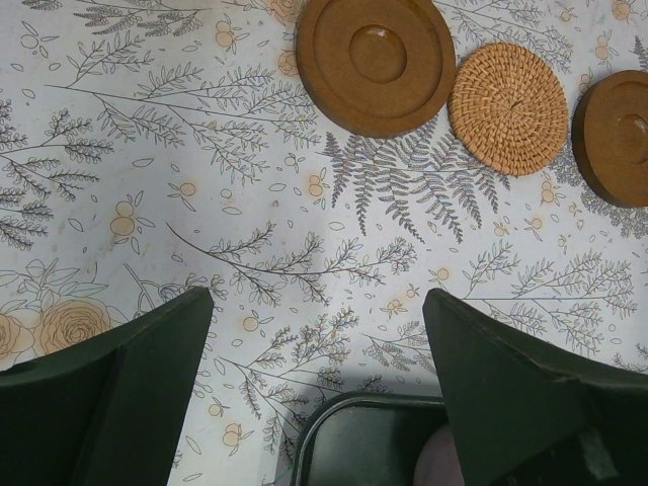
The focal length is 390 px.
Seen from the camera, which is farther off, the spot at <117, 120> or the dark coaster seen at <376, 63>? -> dark coaster seen at <376, 63>
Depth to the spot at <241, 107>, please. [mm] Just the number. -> 244
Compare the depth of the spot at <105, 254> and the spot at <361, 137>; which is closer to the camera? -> spot at <105, 254>
